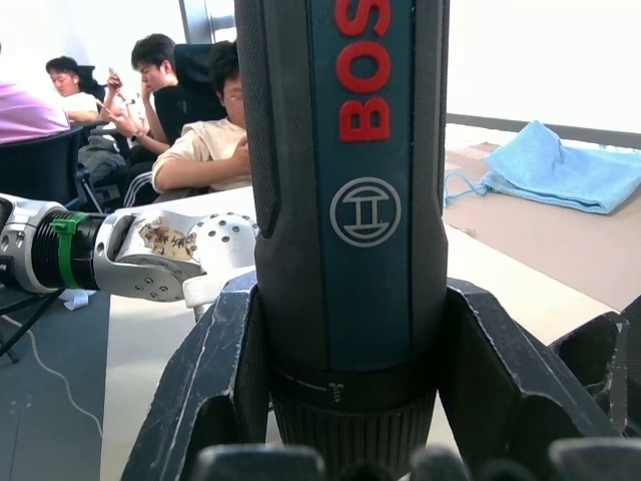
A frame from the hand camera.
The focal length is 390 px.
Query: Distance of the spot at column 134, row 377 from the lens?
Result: ~28 centimetres.
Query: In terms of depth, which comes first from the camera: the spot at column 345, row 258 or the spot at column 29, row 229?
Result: The spot at column 345, row 258.
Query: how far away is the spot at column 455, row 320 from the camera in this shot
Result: ~7 centimetres.
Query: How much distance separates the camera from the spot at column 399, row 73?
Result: ~6 centimetres.
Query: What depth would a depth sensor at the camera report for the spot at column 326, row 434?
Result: ~8 centimetres.
